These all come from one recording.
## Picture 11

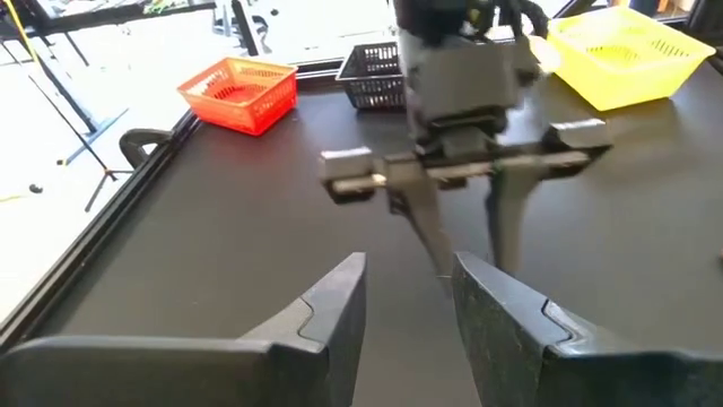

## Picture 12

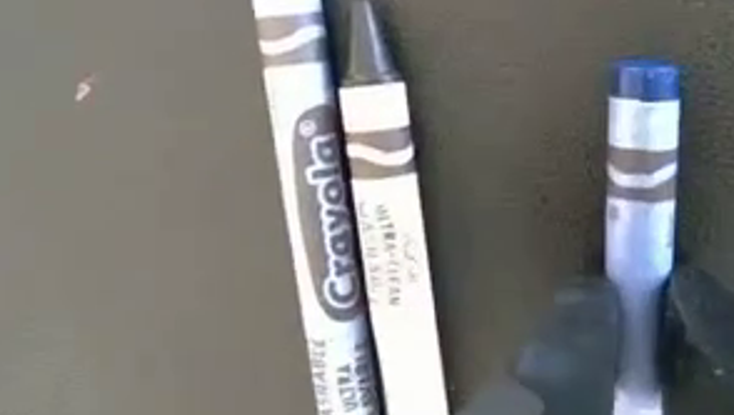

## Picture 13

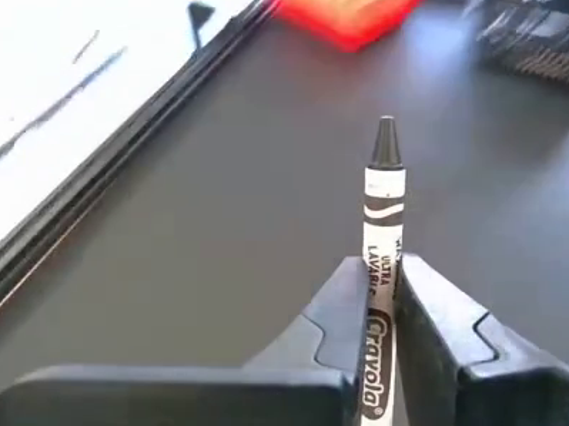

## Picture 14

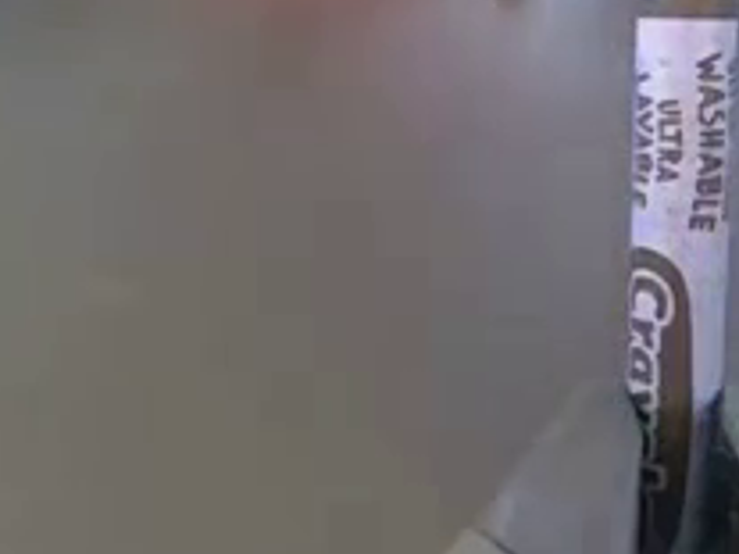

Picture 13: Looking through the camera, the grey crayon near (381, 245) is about 9.4 cm away.
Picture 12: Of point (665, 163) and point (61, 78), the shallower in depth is point (665, 163).
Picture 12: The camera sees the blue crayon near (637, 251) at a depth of 9.4 cm.
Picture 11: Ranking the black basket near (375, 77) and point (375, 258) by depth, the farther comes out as the black basket near (375, 77).
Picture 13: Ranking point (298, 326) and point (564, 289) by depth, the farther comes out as point (564, 289).
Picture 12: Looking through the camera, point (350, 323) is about 11.2 cm away.
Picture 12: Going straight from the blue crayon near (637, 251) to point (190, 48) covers 6.5 cm.
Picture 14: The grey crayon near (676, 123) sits 9.1 cm from the camera.
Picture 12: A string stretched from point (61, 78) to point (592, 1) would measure 7.5 cm.
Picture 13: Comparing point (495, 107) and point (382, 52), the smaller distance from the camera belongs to point (495, 107).
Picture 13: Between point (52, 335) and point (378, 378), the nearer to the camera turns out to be point (378, 378).
